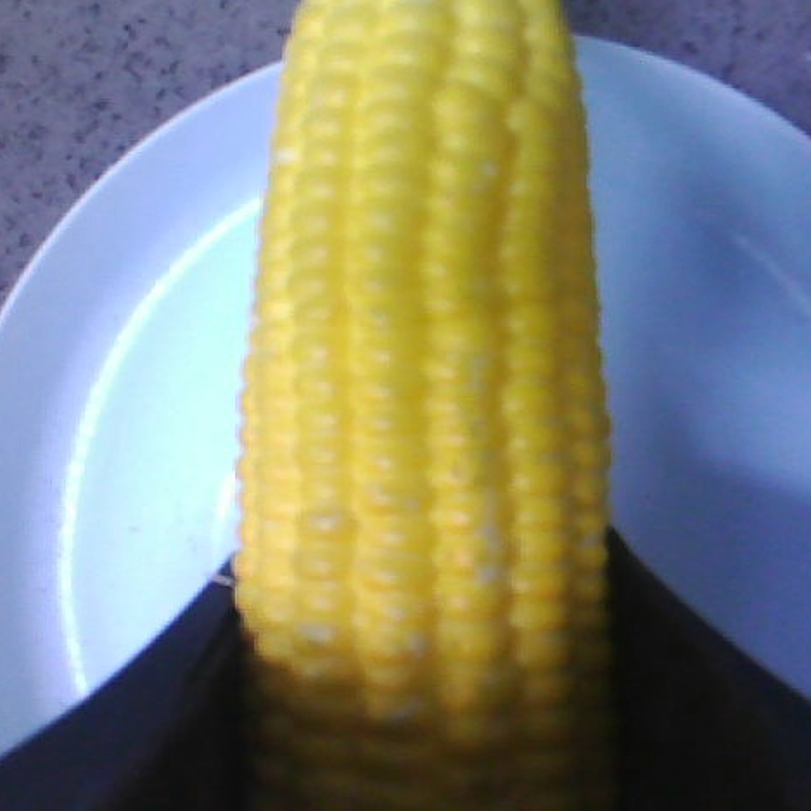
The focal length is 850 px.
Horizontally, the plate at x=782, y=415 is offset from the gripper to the right.
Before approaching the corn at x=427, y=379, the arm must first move 0 cm to the left and 4 cm up.
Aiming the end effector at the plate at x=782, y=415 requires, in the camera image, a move up.
